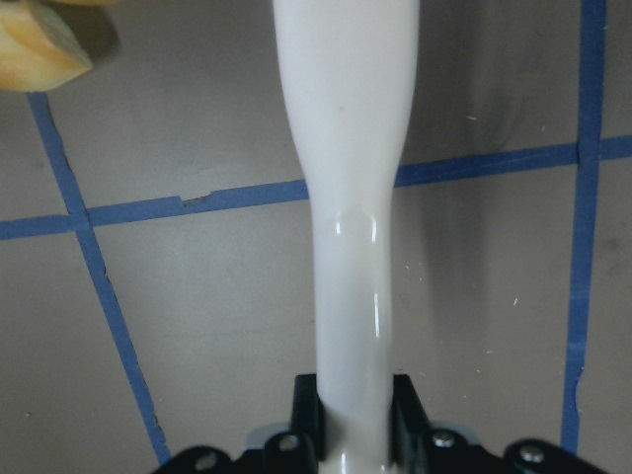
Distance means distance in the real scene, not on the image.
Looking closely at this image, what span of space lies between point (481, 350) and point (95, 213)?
0.214 m

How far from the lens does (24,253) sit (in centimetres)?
24.3

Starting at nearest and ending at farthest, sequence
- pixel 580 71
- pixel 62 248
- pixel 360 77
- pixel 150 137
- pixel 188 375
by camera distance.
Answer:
pixel 360 77
pixel 580 71
pixel 150 137
pixel 62 248
pixel 188 375

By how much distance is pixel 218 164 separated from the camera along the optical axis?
8.57 inches

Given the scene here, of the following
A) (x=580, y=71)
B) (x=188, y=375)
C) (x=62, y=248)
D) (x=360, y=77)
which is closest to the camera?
(x=360, y=77)

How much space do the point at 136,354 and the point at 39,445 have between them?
109 millimetres

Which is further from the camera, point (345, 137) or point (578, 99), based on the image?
point (578, 99)

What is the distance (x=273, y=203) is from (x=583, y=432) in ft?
0.722

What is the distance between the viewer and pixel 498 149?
0.206 metres

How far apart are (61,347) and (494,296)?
0.797 ft

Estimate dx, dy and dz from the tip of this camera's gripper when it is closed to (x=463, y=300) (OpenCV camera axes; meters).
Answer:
(0.063, -0.026, 0.075)

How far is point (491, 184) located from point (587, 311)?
0.087 metres

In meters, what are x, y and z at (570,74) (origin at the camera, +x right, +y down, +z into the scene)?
(0.107, -0.069, 0.193)

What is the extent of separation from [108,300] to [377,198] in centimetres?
18.6

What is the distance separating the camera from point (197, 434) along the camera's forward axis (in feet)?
0.930

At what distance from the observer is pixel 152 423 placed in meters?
0.283

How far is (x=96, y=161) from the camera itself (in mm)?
222

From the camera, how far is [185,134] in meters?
0.214

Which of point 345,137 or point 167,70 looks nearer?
point 345,137

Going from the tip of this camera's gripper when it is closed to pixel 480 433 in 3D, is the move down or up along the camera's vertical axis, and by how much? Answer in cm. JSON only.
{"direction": "down", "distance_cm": 5.6}

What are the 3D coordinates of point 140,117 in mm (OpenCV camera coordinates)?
(-82, -56, 212)

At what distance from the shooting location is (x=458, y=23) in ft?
0.618

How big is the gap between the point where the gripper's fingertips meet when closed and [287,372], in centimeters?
10.6

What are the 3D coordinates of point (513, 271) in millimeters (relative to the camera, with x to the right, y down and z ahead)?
(98, 16, 228)

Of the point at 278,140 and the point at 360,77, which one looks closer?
the point at 360,77

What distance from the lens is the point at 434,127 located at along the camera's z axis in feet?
0.671

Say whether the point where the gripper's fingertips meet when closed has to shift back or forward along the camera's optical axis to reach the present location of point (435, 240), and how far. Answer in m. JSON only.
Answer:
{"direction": "forward", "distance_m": 0.064}
